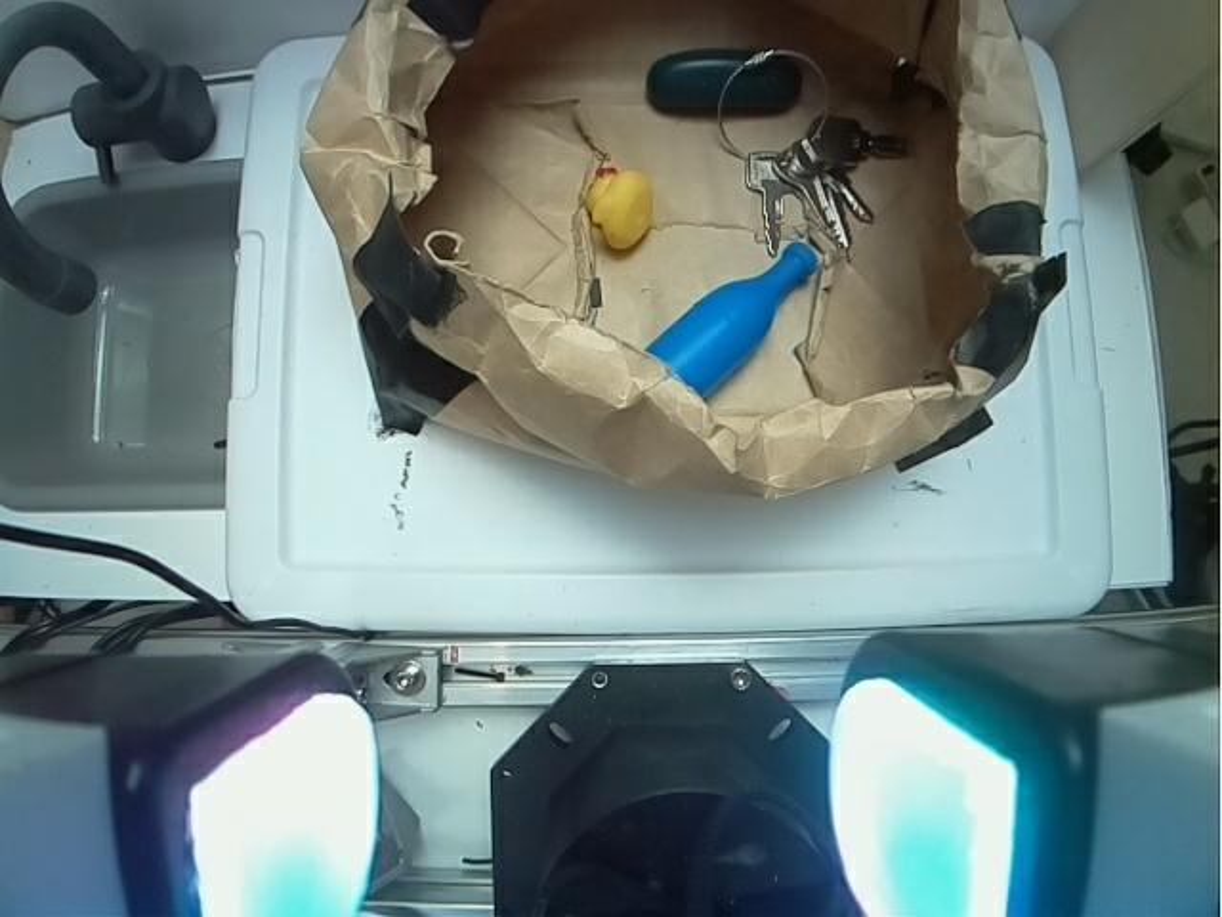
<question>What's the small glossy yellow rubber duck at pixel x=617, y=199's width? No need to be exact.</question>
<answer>around 0.03 m</answer>
